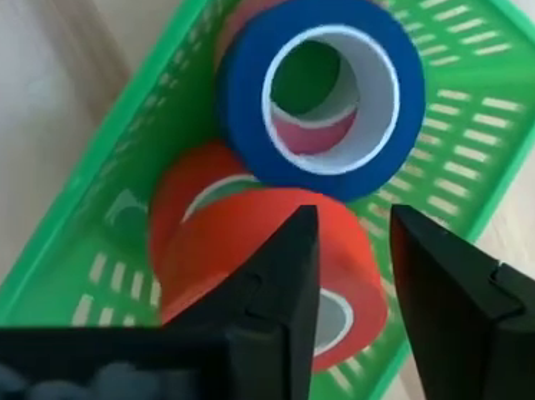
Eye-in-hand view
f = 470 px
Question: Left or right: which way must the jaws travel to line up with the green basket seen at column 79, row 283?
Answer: Confirmed: left.

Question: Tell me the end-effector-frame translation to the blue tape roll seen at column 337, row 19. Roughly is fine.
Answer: The gripper should go 0.01 meters left, 0.04 meters up and 0.04 meters forward.

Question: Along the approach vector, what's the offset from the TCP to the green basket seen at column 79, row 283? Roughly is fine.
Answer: 0.04 meters forward.

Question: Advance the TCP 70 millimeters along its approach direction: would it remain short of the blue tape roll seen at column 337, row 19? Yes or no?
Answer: No

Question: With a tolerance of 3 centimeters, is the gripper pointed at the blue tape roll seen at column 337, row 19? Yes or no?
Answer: No

